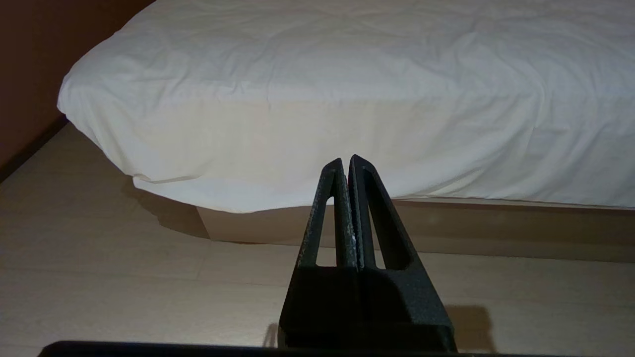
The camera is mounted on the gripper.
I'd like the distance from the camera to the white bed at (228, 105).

The white bed at (228, 105) sits about 0.561 m away.

